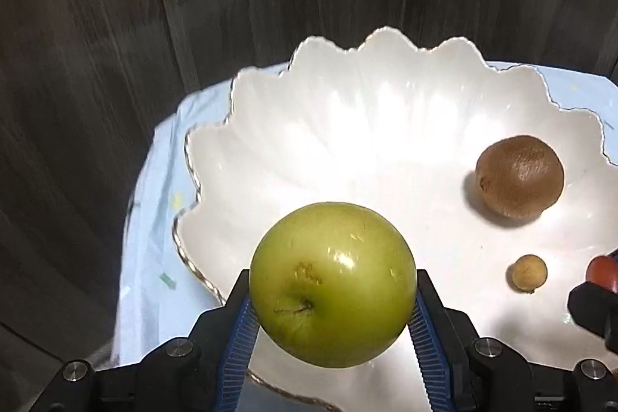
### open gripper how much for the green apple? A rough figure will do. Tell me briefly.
Maybe 44 mm.

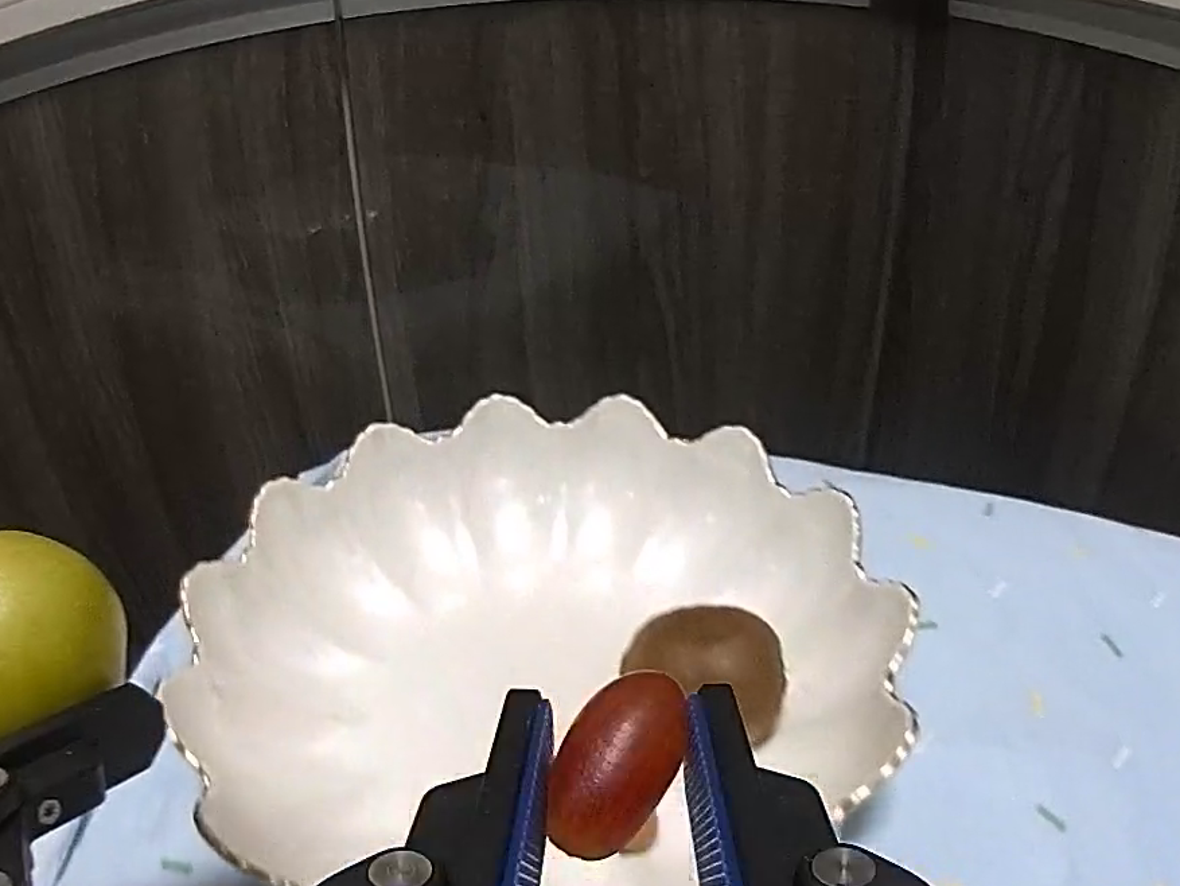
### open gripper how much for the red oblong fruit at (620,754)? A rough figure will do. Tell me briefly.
Maybe 16 mm.

